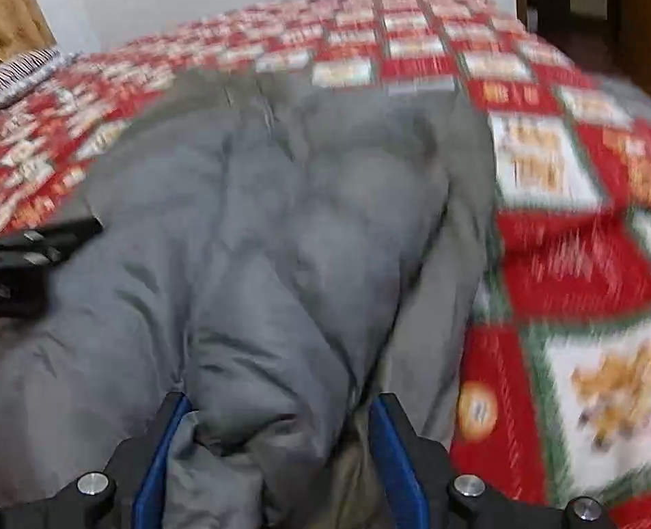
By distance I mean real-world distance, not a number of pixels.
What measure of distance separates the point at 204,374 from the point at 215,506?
44 millimetres

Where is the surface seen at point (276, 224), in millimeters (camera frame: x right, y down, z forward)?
(-18, -15, 159)

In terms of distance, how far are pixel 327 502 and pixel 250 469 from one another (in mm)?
28

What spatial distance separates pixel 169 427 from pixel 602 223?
0.269m

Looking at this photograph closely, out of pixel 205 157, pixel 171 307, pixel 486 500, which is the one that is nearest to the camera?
pixel 486 500

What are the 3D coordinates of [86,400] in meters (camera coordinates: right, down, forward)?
(-0.070, 0.039, 0.105)

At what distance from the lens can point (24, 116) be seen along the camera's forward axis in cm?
81.0

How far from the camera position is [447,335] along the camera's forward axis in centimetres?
14.7

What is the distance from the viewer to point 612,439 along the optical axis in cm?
13.8

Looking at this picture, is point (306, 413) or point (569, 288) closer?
point (306, 413)

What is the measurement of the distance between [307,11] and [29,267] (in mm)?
1003

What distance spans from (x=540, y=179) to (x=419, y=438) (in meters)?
0.251

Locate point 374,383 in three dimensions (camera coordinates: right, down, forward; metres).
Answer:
(0.017, 0.039, 0.135)

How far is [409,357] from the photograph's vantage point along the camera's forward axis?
0.141 meters

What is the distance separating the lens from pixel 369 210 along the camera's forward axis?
0.158 m

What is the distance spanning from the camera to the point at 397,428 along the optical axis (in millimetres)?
97

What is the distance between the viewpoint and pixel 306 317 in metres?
0.129

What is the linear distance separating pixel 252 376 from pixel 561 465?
0.131 metres

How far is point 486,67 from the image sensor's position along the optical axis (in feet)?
1.470

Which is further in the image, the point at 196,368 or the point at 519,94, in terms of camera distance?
the point at 519,94

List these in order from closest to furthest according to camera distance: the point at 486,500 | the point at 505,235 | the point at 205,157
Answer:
the point at 486,500
the point at 205,157
the point at 505,235

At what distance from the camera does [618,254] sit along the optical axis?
0.693ft

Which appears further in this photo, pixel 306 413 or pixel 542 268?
pixel 542 268
